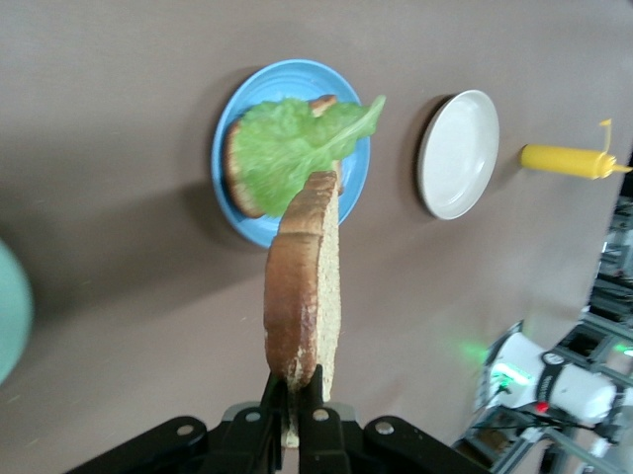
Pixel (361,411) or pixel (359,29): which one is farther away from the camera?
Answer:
Pixel (361,411), by depth.
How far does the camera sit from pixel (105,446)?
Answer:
39.5 centimeters or so.
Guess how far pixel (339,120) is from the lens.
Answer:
The camera is 41.3 centimeters from pixel (339,120).
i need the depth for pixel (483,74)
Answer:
Roughly 62.3 centimeters.
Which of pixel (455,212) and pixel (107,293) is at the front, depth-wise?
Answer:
It looks like pixel (107,293) is nearer.
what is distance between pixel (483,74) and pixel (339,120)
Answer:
35.4 centimeters or so.
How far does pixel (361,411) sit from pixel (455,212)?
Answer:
roughly 39.1 centimeters
